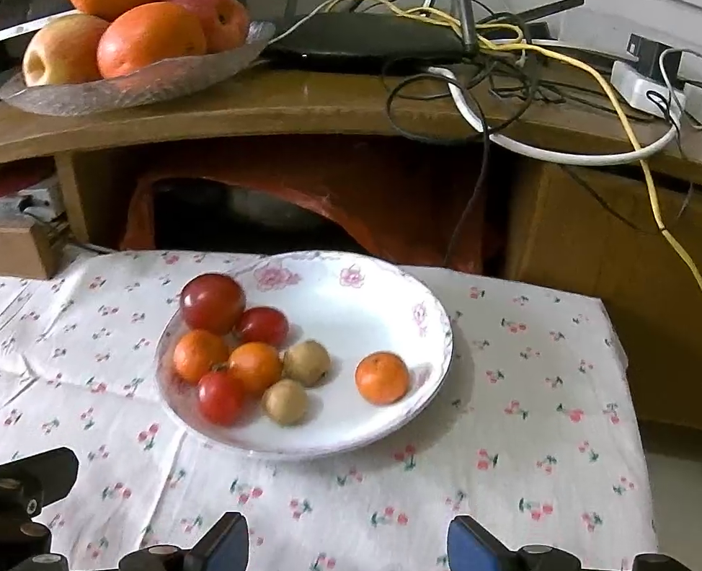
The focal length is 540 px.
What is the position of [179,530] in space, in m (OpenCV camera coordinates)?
(-0.093, 0.127, 0.251)

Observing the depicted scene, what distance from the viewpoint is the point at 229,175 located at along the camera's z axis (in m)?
0.482

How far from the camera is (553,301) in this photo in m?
0.401

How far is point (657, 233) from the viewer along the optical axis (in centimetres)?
37.7

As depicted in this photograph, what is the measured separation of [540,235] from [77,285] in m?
0.393

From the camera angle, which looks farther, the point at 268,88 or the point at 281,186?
the point at 281,186

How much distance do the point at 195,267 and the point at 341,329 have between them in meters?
0.157

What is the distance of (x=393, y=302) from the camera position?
0.366m

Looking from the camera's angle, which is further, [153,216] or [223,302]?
[153,216]

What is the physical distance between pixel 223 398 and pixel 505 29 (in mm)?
460

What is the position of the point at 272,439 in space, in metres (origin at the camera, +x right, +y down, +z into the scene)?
(-0.045, 0.086, 0.290)

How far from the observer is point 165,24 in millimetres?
346

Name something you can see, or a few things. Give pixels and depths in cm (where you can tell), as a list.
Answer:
- router [369, 40]: 47.5 cm
- glass dish [131, 91]
- white flowered plate [369, 293]: 37.8 cm

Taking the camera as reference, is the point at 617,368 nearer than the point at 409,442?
No

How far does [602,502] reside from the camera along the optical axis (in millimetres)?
254

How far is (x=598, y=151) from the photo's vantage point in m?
0.359

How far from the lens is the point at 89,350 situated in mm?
366

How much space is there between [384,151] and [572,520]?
0.377 meters
